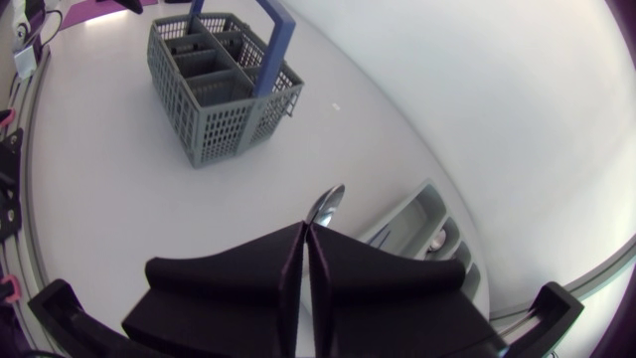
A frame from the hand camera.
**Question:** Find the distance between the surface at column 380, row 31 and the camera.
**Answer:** 609 mm

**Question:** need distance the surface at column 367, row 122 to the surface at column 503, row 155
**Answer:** 428 mm

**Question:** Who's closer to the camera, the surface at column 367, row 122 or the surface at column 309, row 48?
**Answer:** The surface at column 367, row 122

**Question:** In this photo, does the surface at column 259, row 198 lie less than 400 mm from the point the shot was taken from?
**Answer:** Yes

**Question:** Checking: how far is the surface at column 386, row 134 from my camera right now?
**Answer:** 544 mm

